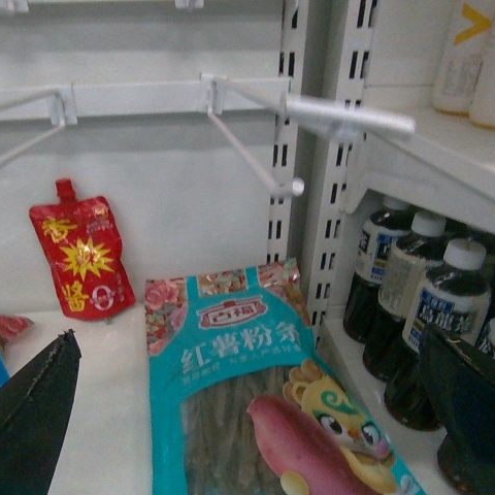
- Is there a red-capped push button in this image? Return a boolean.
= False
- Would the hand remain short of the red pouch at pixel (81, 259) following a 0.2 m forward move along its axis? Return a boolean.
= True
